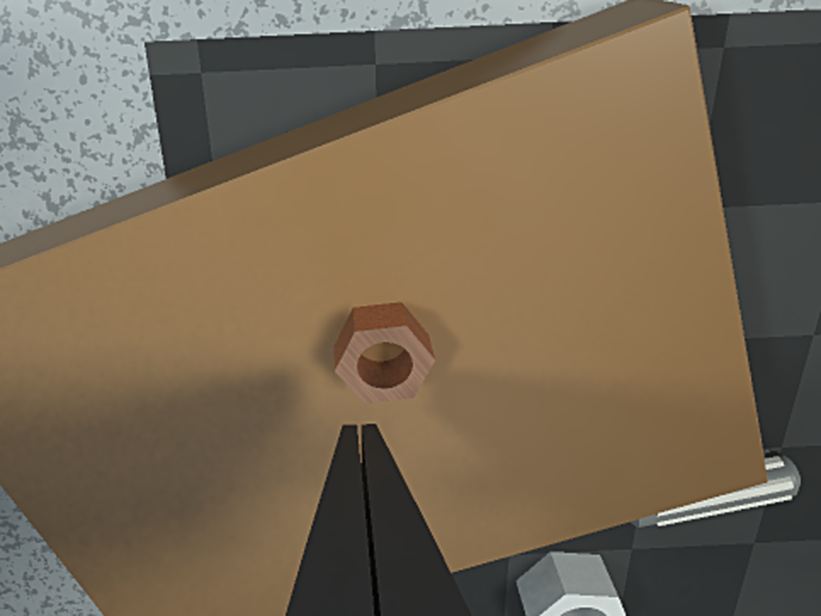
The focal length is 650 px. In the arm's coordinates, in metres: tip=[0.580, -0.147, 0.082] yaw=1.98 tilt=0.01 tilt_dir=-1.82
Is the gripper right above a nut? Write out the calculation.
Nut: pixel (383, 373)
Spot straight below the gripper: (355, 386)
Gap right in the picture ≈ 0.009 m
Gap up in the picture ≈ -0.001 m
Picture right, in the arm's axes = (cos(yaw), sin(yaw)) = (cos(1.98), sin(1.98)) = (-0.398, 0.917)
Picture up, in the arm's axes = (-sin(yaw), cos(yaw)) = (-0.917, -0.398)
Move = gap right × picture right + gap up × picture up = 0.009 × (-0.398, 0.917) + (-0.001) × (-0.917, -0.398) = (-0.003, 0.009) m
Goal = tip + move = (0.580, -0.147) + (-0.003, 0.009) = (0.577, -0.138) m
Distance to move = √((-0.003)² + 0.009²) = 0.009 m
Lined up (within 0.02 m)? 0.009 < 0.02, so yes
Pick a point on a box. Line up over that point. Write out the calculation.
Box: pixel (250, 279)
Spot straight below the gripper: (355, 386)
Gap right in the picture ≈ -0.030 m
Gap up in the picture ≈ 0.028 m
Picture right, in the arm's axes = (cos(yaw), sin(yaw)) = (cos(1.98), sin(1.98)) = (-0.398, 0.917)
Picture up, in the arm's axes = (-sin(yaw), cos(yaw)) = (-0.917, -0.398)
Move = gap right × picture right + gap up × picture up = -0.030 × (-0.398, 0.917) + 0.028 × (-0.917, -0.398) = (-0.014, -0.039) m
Goal = tip + move = (0.580, -0.147) + (-0.014, -0.039) = (0.566, -0.186) m
Distance to move = √((-0.014)² + (-0.039)²) = 0.041 m
Lined up to begin with (within 0.02 m)? 0.041 ≥ 0.02, so no
